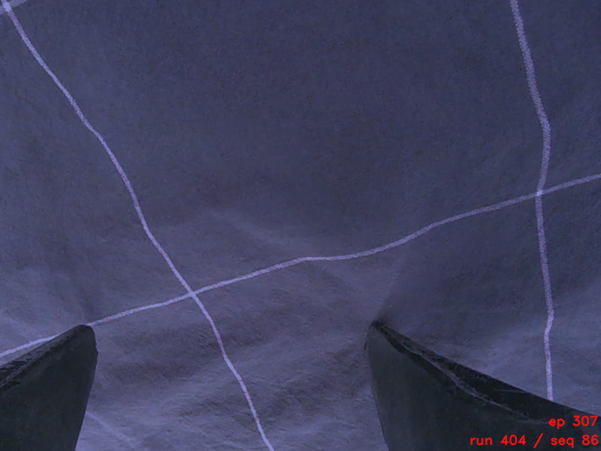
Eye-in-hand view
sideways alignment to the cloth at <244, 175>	Right: 0.4 centimetres
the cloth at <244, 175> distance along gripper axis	1.5 centimetres
